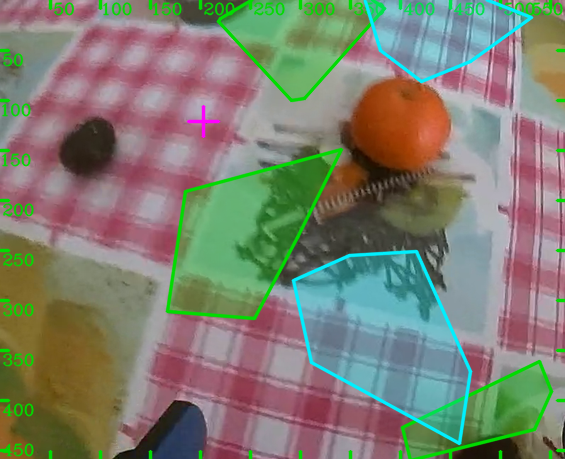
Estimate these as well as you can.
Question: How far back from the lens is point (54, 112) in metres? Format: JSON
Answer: {"result_m": 0.201}

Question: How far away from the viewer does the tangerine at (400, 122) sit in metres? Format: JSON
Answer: {"result_m": 0.157}

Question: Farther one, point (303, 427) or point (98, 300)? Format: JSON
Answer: {"result": "point (98, 300)"}

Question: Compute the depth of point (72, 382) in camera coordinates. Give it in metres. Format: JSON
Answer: {"result_m": 0.146}

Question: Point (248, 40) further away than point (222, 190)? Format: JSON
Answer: {"result": true}

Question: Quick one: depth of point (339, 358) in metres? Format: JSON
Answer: {"result_m": 0.148}

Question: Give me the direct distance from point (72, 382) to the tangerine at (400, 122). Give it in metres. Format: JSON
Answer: {"result_m": 0.158}

